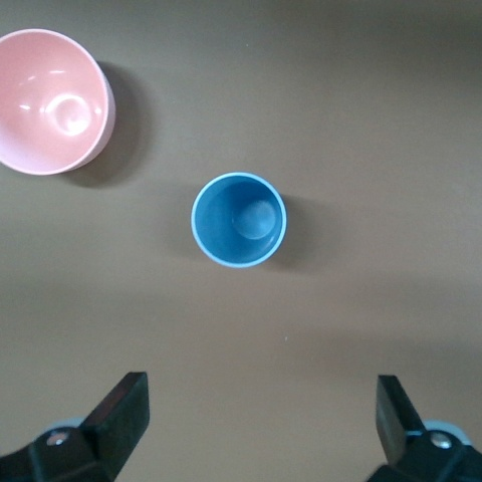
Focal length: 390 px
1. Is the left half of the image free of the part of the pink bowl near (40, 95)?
no
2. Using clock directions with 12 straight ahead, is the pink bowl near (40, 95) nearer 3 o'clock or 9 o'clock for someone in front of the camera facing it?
3 o'clock
